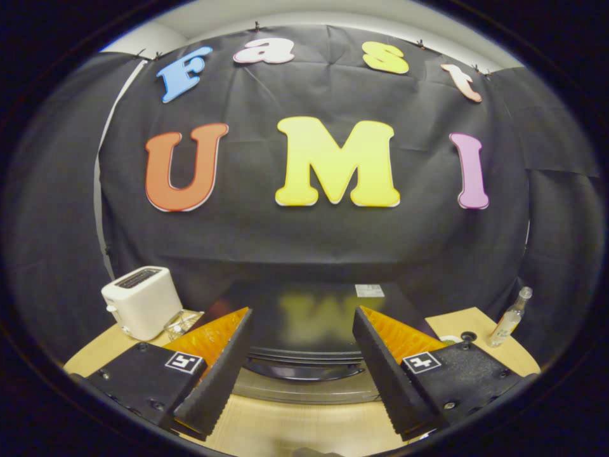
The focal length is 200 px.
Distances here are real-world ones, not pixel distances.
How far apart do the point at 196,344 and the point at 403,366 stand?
0.347ft

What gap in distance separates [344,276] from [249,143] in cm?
52.4

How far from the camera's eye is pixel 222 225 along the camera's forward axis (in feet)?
1.827

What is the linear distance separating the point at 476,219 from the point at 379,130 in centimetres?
47.7

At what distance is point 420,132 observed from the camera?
0.514 meters

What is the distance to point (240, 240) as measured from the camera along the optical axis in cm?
56.3

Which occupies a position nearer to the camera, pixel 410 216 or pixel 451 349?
pixel 451 349

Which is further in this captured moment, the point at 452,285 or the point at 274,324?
the point at 452,285

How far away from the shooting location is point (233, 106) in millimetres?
511

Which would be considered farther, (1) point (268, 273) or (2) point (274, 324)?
(1) point (268, 273)

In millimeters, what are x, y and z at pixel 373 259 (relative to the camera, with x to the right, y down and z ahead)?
(200, 103, 559)

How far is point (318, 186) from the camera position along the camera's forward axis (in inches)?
21.92

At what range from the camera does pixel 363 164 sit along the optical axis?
1.784ft

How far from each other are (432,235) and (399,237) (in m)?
0.115

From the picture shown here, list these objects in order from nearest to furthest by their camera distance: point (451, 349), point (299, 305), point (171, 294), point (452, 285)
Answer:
point (451, 349) < point (299, 305) < point (171, 294) < point (452, 285)

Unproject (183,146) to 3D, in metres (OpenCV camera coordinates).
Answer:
(-0.391, -0.303, 0.521)

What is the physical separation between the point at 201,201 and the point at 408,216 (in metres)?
0.611

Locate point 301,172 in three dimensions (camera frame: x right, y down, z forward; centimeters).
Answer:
(-0.8, -18.0, 55.1)

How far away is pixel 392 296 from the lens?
318mm

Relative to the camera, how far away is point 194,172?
0.534m

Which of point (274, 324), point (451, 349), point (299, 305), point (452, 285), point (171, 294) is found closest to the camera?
point (451, 349)

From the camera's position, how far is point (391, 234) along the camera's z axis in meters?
0.552

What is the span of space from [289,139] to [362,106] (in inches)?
10.67
